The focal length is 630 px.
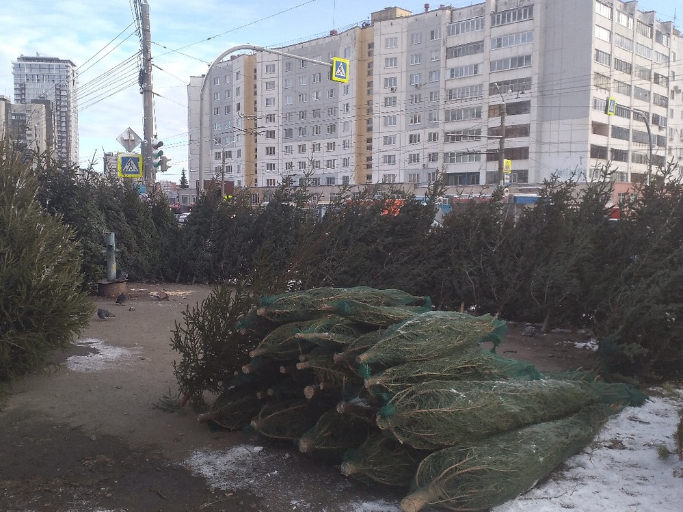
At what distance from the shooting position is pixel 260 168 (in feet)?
252

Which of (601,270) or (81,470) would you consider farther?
(601,270)

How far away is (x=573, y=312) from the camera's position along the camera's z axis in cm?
894

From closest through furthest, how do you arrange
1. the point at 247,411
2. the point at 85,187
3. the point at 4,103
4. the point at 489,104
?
1. the point at 247,411
2. the point at 85,187
3. the point at 4,103
4. the point at 489,104

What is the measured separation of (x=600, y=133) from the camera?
57.6 m

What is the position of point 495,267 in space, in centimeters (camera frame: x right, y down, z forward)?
(226, 17, 944)

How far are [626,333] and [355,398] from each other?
4066 millimetres

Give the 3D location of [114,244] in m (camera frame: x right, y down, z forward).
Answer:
(-4.32, -0.22, 11.83)

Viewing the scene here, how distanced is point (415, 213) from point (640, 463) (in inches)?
260

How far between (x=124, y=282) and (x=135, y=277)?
189 cm

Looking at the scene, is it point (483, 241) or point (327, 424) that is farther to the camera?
point (483, 241)

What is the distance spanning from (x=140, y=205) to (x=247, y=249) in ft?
8.91

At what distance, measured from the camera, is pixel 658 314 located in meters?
6.73

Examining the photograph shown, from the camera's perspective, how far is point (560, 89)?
183ft

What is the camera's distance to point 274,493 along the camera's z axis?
13.3 feet

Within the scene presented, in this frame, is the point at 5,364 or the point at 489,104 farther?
the point at 489,104

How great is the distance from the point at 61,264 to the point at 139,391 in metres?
1.47

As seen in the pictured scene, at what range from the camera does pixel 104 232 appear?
12.5 meters

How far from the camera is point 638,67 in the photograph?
200 feet

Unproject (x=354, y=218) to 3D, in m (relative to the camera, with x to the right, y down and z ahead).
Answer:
(0.22, -0.65, 10.99)

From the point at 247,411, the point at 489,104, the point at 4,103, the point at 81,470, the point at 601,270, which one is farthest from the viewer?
the point at 489,104

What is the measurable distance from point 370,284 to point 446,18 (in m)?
55.9

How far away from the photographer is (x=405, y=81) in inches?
2540
